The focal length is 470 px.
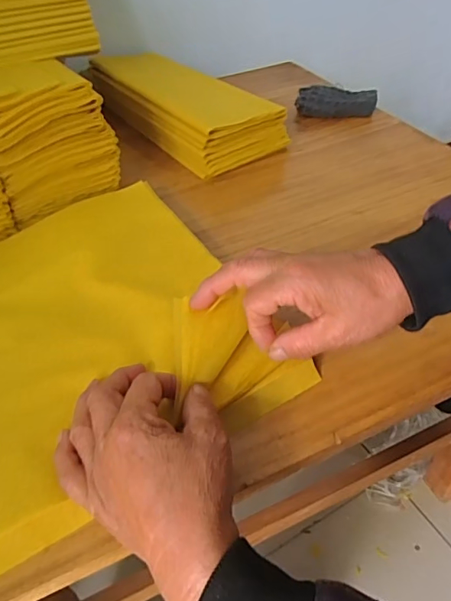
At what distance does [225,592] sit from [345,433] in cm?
14.4

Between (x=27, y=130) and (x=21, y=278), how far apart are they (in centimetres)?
14.7

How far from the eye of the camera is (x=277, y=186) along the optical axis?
54.6 cm

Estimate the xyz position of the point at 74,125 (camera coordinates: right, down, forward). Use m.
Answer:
(-0.150, -0.174, 0.464)

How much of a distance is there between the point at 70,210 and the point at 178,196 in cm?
12.3

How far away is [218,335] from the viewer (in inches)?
13.06

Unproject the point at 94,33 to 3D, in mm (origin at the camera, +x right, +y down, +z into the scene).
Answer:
(-161, -329, 575)

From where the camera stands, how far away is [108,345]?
0.357m

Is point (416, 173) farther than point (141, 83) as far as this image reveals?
No

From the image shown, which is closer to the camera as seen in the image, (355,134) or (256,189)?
(256,189)

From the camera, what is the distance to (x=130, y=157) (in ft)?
2.040

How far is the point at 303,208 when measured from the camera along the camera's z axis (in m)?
0.509

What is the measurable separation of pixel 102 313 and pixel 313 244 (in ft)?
0.702

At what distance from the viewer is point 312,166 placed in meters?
0.572

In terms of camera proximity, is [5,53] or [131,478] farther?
[5,53]

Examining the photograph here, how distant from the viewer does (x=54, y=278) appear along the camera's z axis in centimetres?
41.4

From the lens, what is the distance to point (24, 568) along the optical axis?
271 mm

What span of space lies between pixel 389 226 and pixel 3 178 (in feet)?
1.276

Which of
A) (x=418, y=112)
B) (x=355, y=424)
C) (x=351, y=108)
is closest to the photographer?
(x=355, y=424)

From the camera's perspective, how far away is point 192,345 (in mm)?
324

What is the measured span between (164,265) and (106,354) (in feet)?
0.352

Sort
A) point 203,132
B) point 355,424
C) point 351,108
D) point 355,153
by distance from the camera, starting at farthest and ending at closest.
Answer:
1. point 351,108
2. point 355,153
3. point 203,132
4. point 355,424

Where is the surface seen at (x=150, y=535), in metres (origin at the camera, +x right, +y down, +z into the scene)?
(-0.038, 0.118, 0.235)
